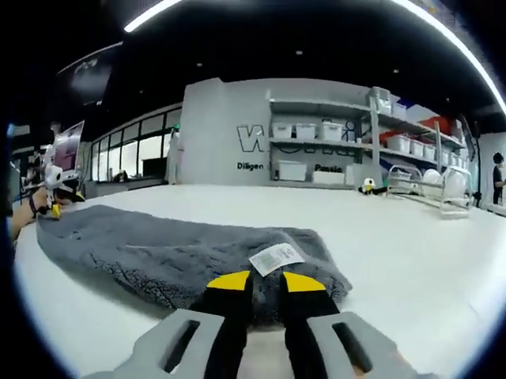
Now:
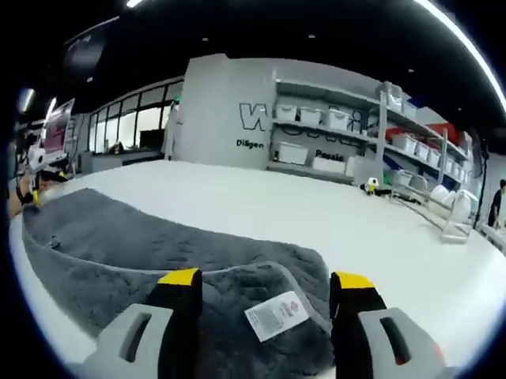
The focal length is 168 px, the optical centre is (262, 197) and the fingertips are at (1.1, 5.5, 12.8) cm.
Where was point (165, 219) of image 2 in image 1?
[176, 219]
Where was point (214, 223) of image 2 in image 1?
[222, 222]
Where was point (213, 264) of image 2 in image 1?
[223, 241]
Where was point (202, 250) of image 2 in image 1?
[213, 235]
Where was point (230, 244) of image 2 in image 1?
[237, 231]
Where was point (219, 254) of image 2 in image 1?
[228, 237]
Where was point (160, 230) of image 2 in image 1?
[173, 226]
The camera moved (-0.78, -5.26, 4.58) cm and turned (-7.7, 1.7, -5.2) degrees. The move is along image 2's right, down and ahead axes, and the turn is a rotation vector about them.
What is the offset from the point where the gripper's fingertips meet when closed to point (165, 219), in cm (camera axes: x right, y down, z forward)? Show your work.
Same point in image 1: (176, 219)
Lens distortion: large, but it has little effect on this depth
Corrected for the turn = (176, 219) rotated by (7.7, -1.7, 5.2) degrees = (169, 188)
Disparity in y = 188 − 219 = -31 px
Pixels from centre = 188 − 197 = -9 px
Depth = (focal length × move down − pixels from centre × move ahead) / disparity = (168 × (-5.26) − (-9) × 4.58) / (-31) = (-883.68 − (-41.22)) / (-31) = -842.46 / (-31) = 27.2 cm
Right of the camera ≈ -18.0 cm
Down from the camera ≈ 4.0 cm
From the fingertips = (right, down, depth) − fingertips = (-18.0, 4.0, 27.2) − (1.1, 5.5, 12.8) = (-19.1, -1.5, 14.4) cm
Between the fingers? no
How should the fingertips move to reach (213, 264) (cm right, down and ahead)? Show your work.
Same point in image 1: (223, 241)
Lens distortion: small
Corrected for the turn = (223, 241) rotated by (7.7, -1.7, 5.2) degrees = (216, 214)
Disparity in y = 214 − 264 = -50 px
Pixels from centre = 214 − 197 = 17 px
Depth = (focal length × move down − pixels from centre × move ahead) / disparity = (168 × (-5.26) − 17 × 4.58) / (-50) = (-883.68 − 77.86) / (-50) = -961.54 / (-50) = 19.2 cm
Right of the camera ≈ -6.2 cm
Down from the camera ≈ 8.4 cm
From the fingertips = (right, down, depth) − fingertips = (-6.2, 8.4, 19.2) − (1.1, 5.5, 12.8) = (-7.3, 2.9, 6.4) cm
Between the fingers? no
